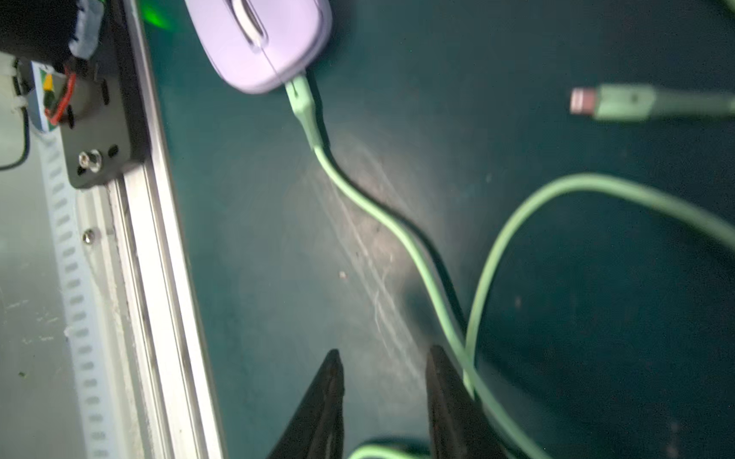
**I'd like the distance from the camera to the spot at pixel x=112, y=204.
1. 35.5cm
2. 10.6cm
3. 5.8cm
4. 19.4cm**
4

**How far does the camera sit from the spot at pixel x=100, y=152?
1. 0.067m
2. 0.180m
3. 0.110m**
2

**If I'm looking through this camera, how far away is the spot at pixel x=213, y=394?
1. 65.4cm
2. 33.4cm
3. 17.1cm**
3

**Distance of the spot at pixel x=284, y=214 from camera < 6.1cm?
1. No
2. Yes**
1

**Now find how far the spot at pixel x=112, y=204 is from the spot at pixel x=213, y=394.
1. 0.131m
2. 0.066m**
1

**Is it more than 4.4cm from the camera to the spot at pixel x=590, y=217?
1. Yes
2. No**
1

